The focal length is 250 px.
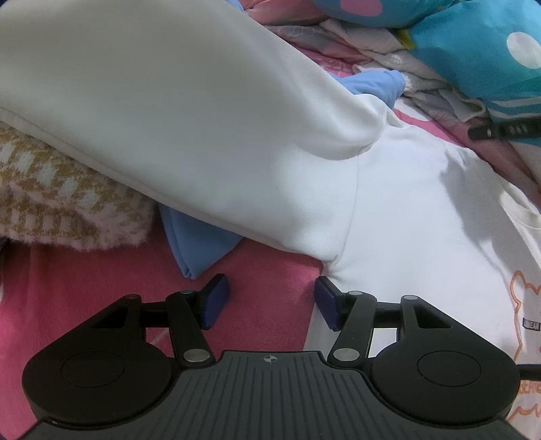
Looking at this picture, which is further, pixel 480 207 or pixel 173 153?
pixel 480 207

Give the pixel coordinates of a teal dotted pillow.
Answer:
(473, 58)

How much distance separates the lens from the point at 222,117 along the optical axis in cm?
11.3

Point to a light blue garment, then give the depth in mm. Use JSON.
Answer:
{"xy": [196, 244], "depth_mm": 144}

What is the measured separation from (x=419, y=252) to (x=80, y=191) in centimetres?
22.4

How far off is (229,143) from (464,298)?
0.717 feet

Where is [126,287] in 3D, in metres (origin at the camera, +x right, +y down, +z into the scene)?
(-0.094, 0.039, 0.138)

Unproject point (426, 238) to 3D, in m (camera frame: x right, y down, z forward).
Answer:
(0.130, 0.010, 0.186)

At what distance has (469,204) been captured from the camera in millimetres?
211

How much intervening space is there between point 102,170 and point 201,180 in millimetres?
47

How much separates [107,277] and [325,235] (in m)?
0.148

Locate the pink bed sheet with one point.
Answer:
(101, 305)

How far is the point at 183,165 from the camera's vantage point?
0.351ft

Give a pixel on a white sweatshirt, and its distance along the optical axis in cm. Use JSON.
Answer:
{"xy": [406, 210], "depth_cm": 19.4}

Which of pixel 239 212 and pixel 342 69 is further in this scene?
pixel 342 69

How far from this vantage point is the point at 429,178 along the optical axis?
0.724 feet

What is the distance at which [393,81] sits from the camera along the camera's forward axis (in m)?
0.196

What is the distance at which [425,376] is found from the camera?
0.049m

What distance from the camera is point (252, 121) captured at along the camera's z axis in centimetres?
12.4

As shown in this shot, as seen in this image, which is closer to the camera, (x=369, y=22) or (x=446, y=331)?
(x=446, y=331)

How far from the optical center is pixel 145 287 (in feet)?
0.462

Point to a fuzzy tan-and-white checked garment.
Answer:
[51,190]
